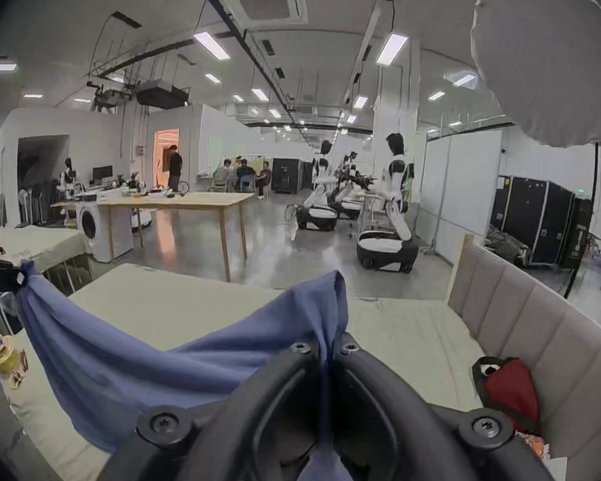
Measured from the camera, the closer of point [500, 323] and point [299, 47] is point [500, 323].
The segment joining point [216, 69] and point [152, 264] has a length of 7.61 metres.
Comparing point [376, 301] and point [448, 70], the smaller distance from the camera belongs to point [376, 301].
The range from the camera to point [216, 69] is 6.29 metres.
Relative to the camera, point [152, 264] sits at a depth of 2.35 metres.
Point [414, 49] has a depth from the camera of 4.06 metres.
